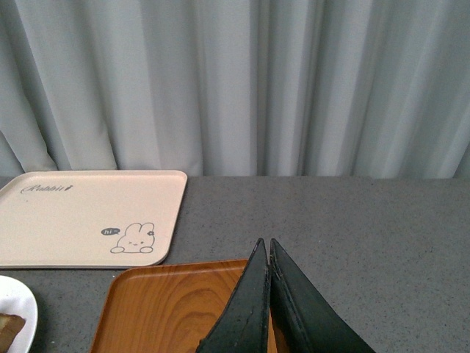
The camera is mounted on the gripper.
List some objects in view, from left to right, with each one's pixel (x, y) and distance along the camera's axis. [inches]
white plate: [16, 298], 14.3 in
beige rabbit tray: [104, 218], 21.2 in
brown wooden tray: [161, 309], 14.9 in

